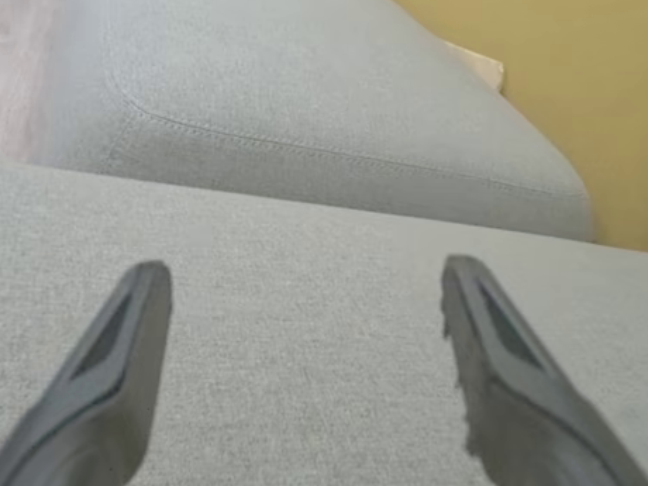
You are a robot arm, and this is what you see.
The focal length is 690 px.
nearer item, the surface at <154, 72> vs the surface at <559, 254> ... surface at <559, 254>
the surface at <419, 158> distance to camera (centimeters) ... 66.3
distance from the surface at <37, 61> to the surface at <559, 254> (centimeters) ... 120.9
